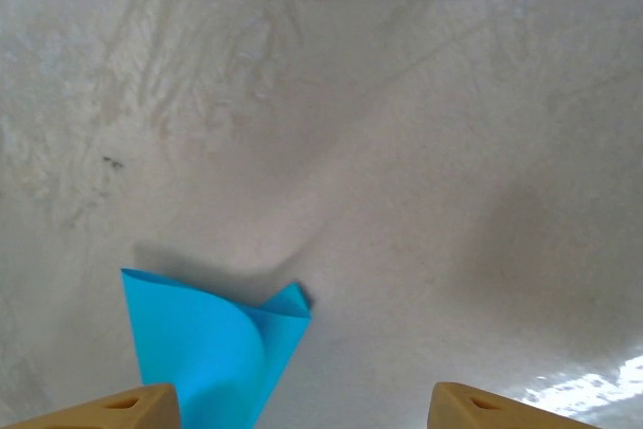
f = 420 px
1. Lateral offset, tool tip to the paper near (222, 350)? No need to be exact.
3 cm to the left.
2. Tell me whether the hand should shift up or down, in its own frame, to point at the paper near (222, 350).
Down.
